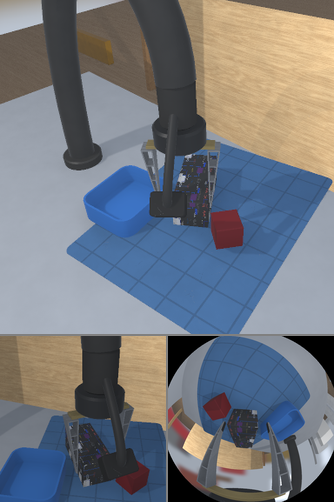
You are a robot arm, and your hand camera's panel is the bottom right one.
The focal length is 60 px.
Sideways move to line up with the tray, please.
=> right: 14.4 centimetres
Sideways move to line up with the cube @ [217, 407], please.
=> left: 5.4 centimetres
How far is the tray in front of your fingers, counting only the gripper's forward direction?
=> approx. 4.9 centimetres
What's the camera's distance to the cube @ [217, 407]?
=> approx. 9.2 centimetres
